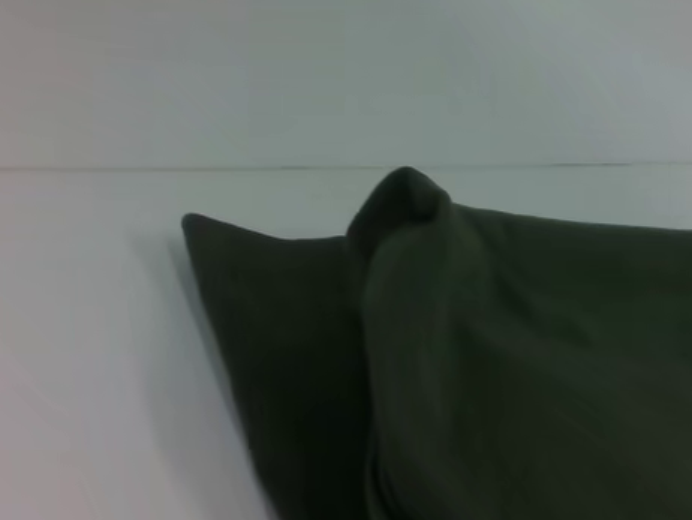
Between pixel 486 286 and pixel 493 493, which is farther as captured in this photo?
pixel 486 286

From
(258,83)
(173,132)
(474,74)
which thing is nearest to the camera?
(173,132)

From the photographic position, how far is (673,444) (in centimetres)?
29.4

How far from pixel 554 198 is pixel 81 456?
26.3 centimetres

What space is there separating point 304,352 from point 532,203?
6.68 inches

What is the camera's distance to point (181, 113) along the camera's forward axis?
15.98 inches

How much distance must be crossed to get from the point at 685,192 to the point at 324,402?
0.272 metres

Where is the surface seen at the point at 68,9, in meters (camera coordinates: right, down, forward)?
(-0.139, -0.126, 0.457)

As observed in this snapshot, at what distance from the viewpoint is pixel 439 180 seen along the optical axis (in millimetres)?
417

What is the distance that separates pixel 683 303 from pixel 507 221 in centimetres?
7.8

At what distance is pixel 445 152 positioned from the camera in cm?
44.0

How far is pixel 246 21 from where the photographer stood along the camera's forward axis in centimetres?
50.1

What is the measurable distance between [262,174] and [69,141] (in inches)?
3.10

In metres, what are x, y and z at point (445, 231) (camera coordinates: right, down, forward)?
(0.037, -0.010, 0.335)

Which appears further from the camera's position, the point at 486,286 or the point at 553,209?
the point at 553,209

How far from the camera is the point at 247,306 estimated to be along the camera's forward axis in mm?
308

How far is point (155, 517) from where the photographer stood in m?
0.239

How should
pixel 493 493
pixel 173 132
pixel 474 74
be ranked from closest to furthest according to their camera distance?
pixel 493 493, pixel 173 132, pixel 474 74

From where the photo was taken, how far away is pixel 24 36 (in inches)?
16.66

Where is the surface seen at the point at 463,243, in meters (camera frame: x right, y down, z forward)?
(0.045, -0.006, 0.347)

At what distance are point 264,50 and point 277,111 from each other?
63 millimetres

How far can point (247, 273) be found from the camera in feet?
1.051

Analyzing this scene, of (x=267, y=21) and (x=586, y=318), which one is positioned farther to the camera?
(x=267, y=21)
